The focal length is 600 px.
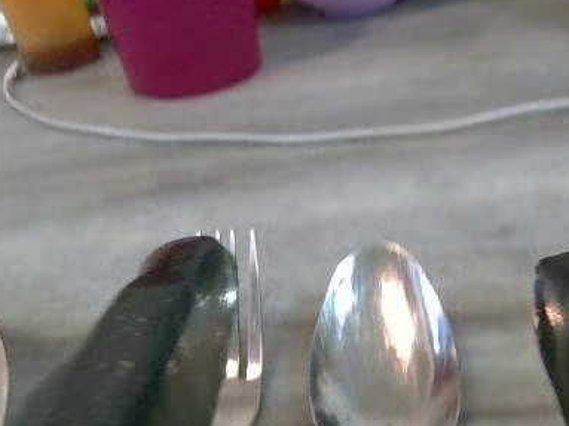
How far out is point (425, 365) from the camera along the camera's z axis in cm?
15.2

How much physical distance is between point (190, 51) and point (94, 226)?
13.1cm

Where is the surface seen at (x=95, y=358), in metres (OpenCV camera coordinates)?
(-0.020, 0.016, 0.066)

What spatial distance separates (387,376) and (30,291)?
0.132 m

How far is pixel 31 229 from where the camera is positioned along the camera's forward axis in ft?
0.825

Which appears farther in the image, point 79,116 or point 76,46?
point 76,46

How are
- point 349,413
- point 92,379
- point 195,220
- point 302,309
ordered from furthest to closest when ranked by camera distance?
1. point 195,220
2. point 302,309
3. point 349,413
4. point 92,379

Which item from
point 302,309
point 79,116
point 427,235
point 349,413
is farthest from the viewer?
point 79,116

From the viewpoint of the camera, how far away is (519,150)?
0.803ft

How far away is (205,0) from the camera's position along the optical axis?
324 mm

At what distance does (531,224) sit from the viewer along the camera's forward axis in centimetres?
20.4

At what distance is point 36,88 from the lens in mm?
394

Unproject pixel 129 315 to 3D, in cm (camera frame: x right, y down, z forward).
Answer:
(-1.9, 1.2, 7.4)

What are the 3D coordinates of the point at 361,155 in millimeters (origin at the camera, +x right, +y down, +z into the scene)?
(34, -25, 262)

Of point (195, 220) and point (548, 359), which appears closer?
point (548, 359)

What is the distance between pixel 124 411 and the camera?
59 mm

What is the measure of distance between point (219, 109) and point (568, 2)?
9.61 inches

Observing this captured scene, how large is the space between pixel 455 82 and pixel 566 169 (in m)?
0.098

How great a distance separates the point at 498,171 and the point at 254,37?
0.608 ft

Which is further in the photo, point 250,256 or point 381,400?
point 250,256

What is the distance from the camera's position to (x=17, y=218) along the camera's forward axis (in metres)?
0.260

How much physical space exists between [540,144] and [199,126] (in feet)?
0.538

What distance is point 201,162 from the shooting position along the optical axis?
279 mm
